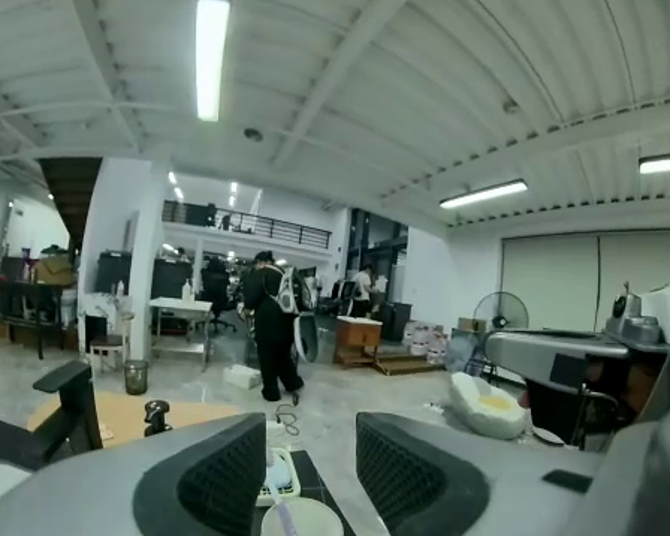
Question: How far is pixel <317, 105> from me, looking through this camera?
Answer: 179.2 centimeters.

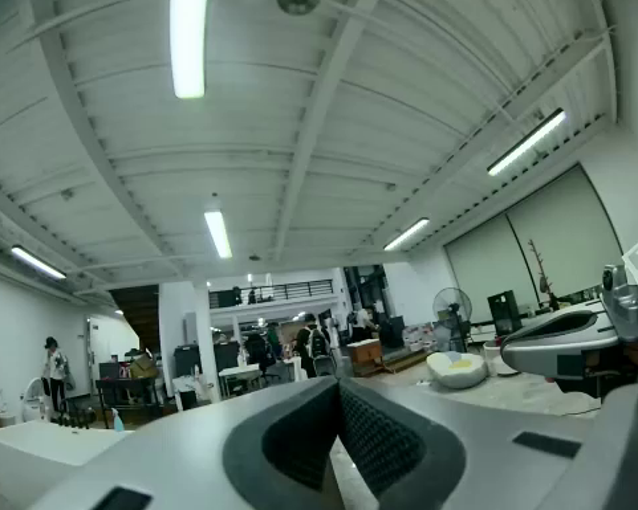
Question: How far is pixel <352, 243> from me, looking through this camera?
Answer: 426.9 centimeters.

